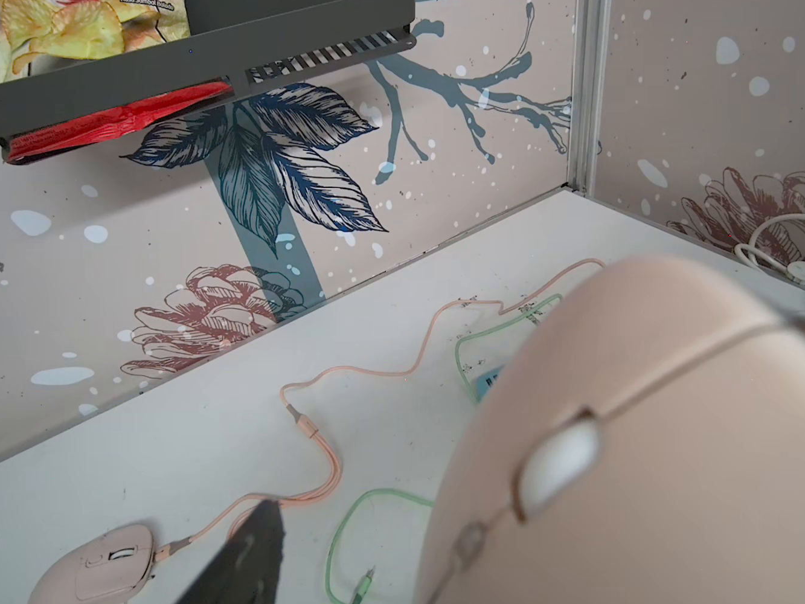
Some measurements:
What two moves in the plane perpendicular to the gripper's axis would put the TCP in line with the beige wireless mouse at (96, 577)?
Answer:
The alignment correction needed for the beige wireless mouse at (96, 577) in the gripper's own frame is 0.275 metres to the left and 0.288 metres down.
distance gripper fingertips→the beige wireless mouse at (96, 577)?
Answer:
The beige wireless mouse at (96, 577) is 0.424 metres away.
